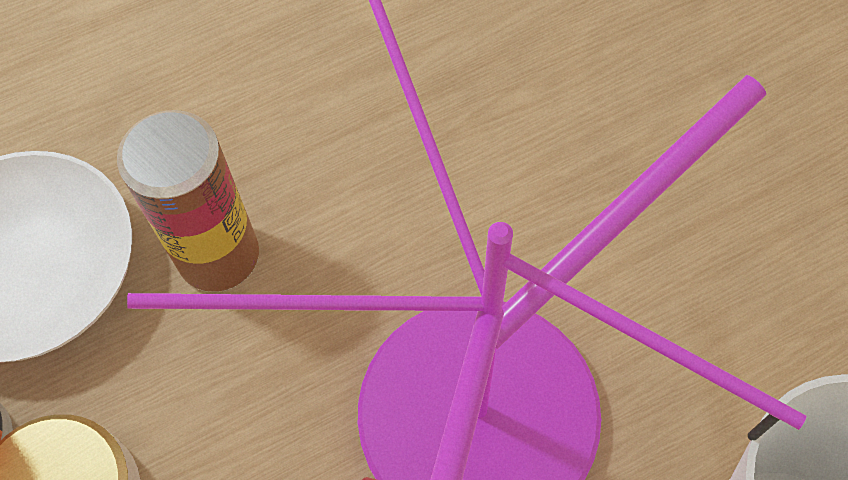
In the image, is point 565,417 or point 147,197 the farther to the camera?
point 565,417

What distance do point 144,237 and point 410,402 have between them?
209mm

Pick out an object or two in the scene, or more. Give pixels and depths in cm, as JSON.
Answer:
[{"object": "can", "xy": [189, 198], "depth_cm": 50.8}]

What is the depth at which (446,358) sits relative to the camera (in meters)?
0.58

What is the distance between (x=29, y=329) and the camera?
1.988ft

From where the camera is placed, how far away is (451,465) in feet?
1.18

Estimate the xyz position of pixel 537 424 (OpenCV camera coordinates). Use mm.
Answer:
(65, 106, 565)

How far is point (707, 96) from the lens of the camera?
26.61 inches

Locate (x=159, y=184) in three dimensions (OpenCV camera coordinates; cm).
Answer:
(-13.5, -2.8, 50.0)

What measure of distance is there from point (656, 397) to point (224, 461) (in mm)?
258

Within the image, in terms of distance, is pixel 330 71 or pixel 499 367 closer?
pixel 499 367

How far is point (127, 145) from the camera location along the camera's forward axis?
510mm

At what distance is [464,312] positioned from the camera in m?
0.60

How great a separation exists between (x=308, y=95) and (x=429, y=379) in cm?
22.6

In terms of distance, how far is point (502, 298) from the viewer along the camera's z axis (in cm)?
40.7

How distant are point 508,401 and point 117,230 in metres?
0.27

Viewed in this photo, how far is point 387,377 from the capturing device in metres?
0.58

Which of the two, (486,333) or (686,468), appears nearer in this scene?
(486,333)
